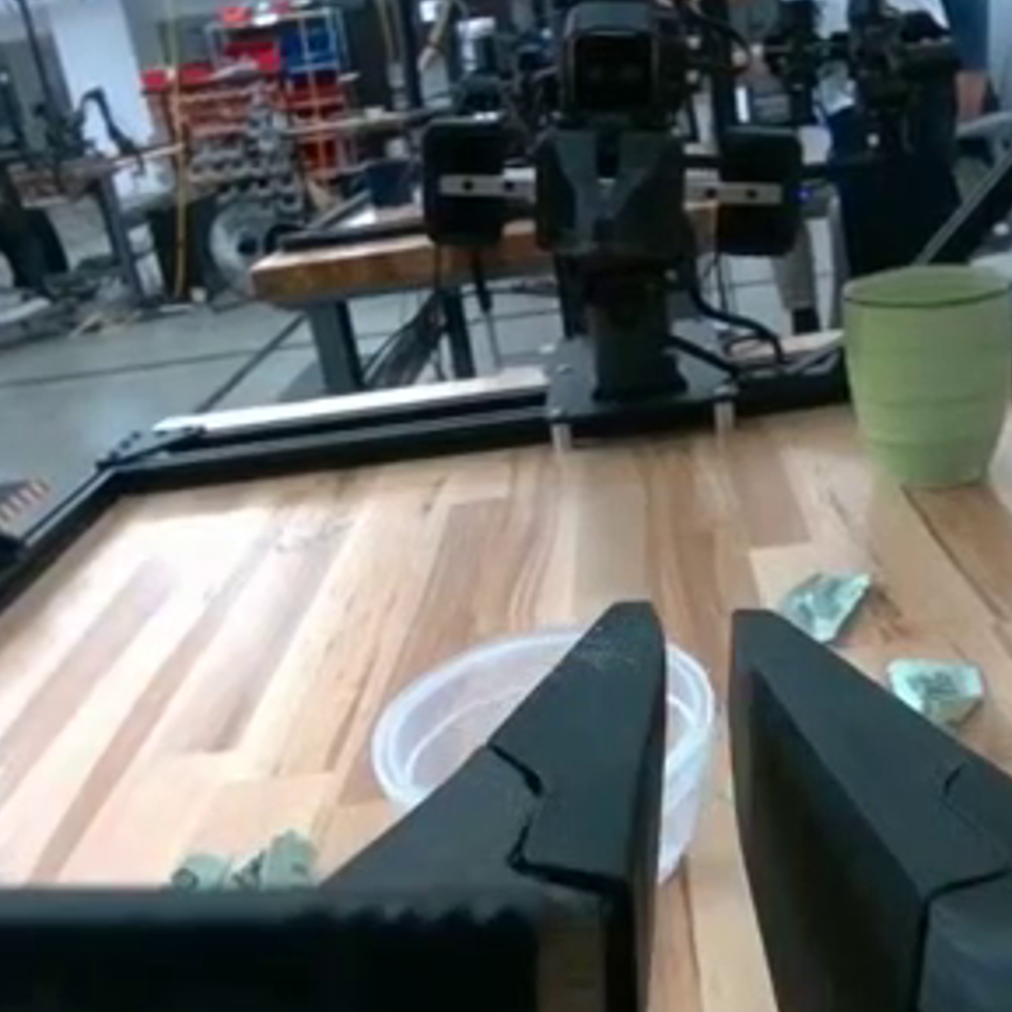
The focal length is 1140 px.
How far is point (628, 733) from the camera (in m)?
0.078
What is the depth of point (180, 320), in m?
4.856
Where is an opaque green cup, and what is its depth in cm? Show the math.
Location: (926, 309)
Endpoints: (929, 267), (929, 484)
Span in pixels = 484 - 267 = 217 px
True span ≈ 11.7 cm
Depth = focal length * true span / span in pixels = 1140 * 11.7 / 217 = 61.5 cm
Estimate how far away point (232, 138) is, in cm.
444.7
